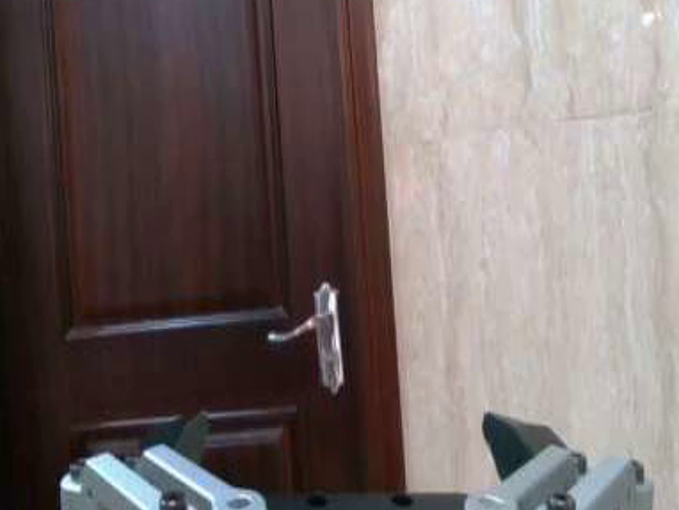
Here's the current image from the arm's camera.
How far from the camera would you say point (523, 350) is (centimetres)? around 91.2cm
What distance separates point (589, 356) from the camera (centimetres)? around 90.5cm
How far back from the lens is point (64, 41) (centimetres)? around 106.8cm
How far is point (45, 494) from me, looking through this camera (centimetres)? around 107.0cm
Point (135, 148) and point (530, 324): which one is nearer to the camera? point (530, 324)
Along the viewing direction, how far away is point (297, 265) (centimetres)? around 103.6cm
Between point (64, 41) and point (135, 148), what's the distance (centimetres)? around 21.1cm
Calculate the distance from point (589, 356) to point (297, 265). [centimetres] around 48.8cm
